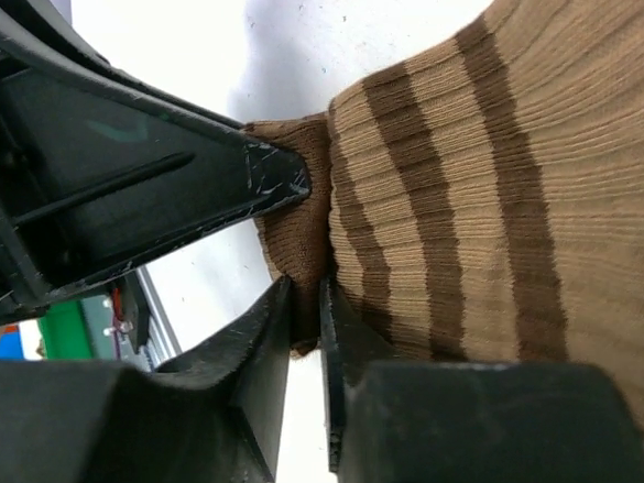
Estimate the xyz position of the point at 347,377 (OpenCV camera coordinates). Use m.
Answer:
(0.004, 0.021, 0.068)

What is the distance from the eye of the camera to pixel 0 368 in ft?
0.115

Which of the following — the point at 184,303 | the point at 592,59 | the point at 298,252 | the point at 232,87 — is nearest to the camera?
the point at 592,59

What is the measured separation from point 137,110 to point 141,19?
21.1 centimetres

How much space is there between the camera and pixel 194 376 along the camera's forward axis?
0.224ft

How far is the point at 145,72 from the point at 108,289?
239mm

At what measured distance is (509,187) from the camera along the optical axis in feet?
0.286

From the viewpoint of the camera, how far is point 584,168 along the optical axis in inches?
2.99

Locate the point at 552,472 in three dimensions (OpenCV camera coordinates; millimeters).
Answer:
(16, 16, 30)

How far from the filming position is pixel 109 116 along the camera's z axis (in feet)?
0.391

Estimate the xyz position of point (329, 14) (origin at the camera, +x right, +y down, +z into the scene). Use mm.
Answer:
(2, -69, 130)

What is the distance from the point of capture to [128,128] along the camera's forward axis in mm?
121

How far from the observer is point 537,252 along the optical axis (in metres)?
0.086

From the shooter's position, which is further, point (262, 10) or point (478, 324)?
point (262, 10)

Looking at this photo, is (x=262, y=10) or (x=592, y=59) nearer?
(x=592, y=59)

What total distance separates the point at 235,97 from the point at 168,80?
0.302 feet

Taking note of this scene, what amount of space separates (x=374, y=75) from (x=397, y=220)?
3.7 centimetres

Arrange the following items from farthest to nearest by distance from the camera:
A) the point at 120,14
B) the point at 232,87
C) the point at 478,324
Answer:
the point at 120,14
the point at 232,87
the point at 478,324

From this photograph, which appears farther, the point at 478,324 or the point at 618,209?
the point at 478,324

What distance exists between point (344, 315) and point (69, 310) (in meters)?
0.738

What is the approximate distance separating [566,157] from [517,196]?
12 mm

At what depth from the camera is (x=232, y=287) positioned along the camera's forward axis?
0.743 ft

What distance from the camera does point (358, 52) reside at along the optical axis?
0.404 feet
